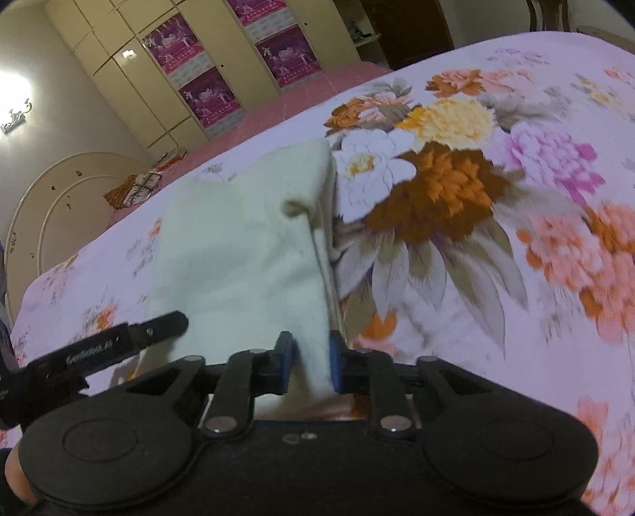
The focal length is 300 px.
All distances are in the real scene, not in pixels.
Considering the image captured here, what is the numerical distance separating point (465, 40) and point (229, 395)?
140.35 inches

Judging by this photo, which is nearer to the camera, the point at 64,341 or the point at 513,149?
the point at 513,149

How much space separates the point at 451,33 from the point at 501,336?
351.8 centimetres

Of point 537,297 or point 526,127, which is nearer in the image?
point 537,297

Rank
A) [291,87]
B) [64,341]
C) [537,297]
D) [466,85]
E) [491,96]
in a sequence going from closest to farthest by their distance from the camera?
[537,297] → [491,96] → [466,85] → [64,341] → [291,87]

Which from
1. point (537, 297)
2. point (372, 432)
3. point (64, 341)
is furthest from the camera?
point (64, 341)

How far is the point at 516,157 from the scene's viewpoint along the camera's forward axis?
0.193 m

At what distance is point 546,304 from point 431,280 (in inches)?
2.87

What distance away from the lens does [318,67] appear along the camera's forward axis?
2027mm

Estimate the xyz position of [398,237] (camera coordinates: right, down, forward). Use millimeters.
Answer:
(60, -24, 204)

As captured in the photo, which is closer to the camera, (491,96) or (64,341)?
(491,96)

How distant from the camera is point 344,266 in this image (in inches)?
8.30

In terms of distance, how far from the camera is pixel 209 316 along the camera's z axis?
0.650 feet

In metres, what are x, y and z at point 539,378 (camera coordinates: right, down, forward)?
(0.110, 0.052, 0.106)

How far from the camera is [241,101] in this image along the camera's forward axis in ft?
7.038

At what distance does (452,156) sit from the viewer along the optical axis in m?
0.228

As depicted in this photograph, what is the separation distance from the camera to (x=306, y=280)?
174 millimetres

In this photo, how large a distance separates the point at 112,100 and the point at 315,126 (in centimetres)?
262.5

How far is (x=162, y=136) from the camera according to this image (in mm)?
2203

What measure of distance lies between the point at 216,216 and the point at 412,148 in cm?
20.0

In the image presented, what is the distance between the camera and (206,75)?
1920mm

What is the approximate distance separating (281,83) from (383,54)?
1107mm

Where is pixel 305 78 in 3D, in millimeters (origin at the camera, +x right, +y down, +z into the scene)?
(-66, -1596, 2084)
